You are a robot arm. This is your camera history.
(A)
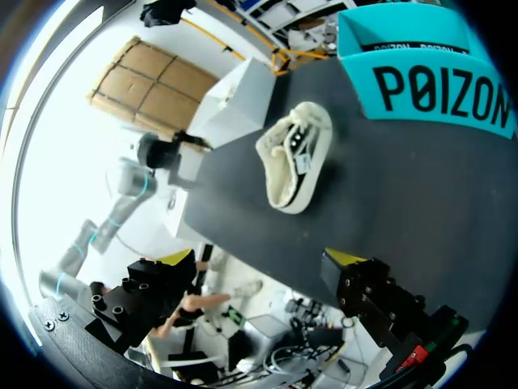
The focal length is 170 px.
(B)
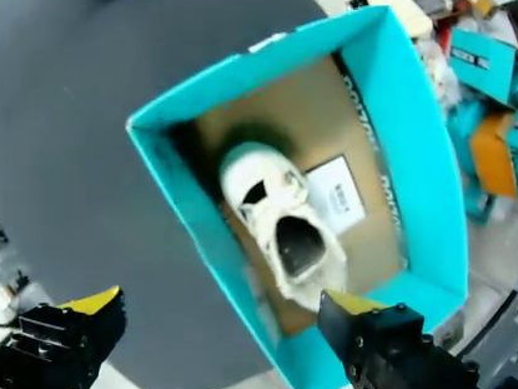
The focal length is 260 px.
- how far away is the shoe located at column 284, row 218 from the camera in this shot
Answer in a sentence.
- The distance from the camera to the shoe located at column 284, row 218 comes out to 32.0 centimeters.
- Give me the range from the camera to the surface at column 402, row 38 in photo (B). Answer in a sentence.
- The distance between the lens and the surface at column 402, row 38 in photo (B) is 21.3 centimeters.
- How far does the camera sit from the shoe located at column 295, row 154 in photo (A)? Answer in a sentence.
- The camera sees the shoe located at column 295, row 154 in photo (A) at a depth of 29.3 centimeters.
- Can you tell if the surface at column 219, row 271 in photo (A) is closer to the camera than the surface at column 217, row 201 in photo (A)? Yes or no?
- No
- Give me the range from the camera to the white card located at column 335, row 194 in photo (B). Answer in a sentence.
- The camera sees the white card located at column 335, row 194 in photo (B) at a depth of 38.1 centimeters.
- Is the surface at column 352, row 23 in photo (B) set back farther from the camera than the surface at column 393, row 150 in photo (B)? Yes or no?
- No
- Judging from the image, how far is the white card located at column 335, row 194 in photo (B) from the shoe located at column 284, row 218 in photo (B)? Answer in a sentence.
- In the real scene, the white card located at column 335, row 194 in photo (B) and the shoe located at column 284, row 218 in photo (B) are separated by 10.6 centimeters, point to point.
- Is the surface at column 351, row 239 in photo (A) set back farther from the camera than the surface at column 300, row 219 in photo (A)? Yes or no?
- No
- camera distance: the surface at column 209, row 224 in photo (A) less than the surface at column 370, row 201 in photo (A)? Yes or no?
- No
